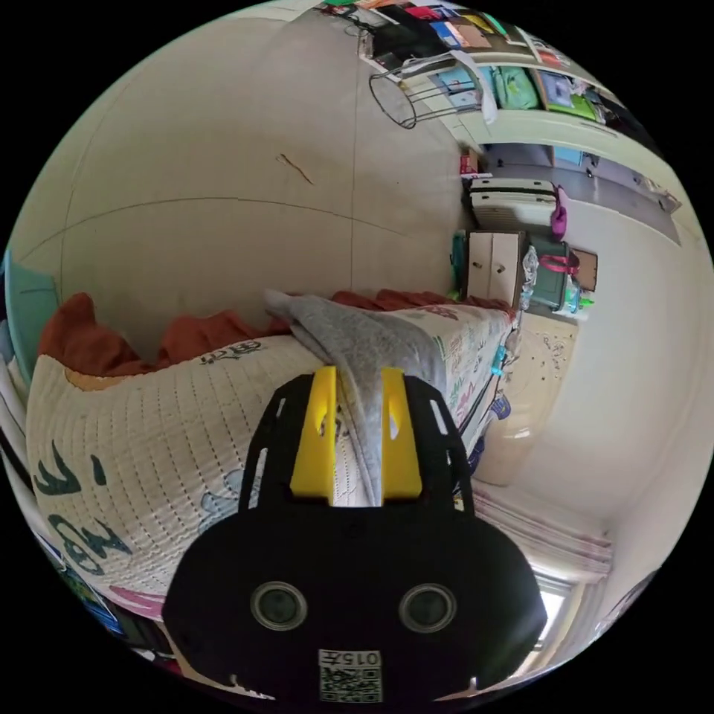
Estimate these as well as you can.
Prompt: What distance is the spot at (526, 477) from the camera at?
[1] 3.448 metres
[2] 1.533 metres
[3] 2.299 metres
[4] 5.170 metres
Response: 3

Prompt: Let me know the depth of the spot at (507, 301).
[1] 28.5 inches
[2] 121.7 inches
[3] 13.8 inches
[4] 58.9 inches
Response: 4

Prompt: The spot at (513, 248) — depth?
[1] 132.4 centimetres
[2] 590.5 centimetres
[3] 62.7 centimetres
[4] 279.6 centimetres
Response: 1

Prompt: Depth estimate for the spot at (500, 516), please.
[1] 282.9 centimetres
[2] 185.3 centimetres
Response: 2

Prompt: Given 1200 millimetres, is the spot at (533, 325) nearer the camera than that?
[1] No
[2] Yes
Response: 1

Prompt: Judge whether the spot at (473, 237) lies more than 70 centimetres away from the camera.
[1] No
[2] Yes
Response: 2

